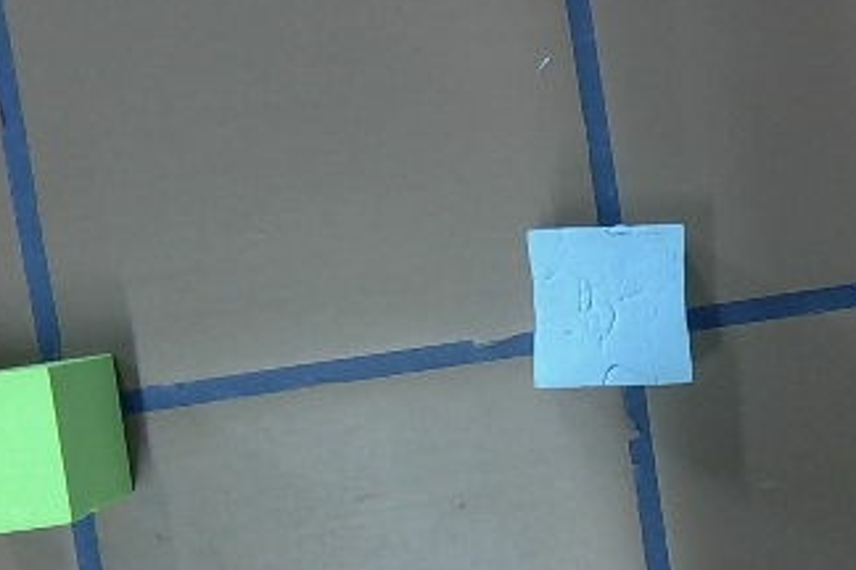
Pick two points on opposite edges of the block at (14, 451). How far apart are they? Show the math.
True size ≈ 6.0 cm
Endpoints: (2, 373), (26, 529)
Size in the image = sqrt((26 - 2)^2 + (529 - 373)^2) = 158 px
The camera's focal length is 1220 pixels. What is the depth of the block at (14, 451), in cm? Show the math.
Distance = focal length * true size / size in the image = 1220 * 6.0 / 158 = 46.3 cm
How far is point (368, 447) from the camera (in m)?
0.507
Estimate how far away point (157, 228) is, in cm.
50.3
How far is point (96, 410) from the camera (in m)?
0.489
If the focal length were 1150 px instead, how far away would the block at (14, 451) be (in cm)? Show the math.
Distance = focal length * true size / size in the image = 1150 * 6.0 / 158 = 43.7 cm
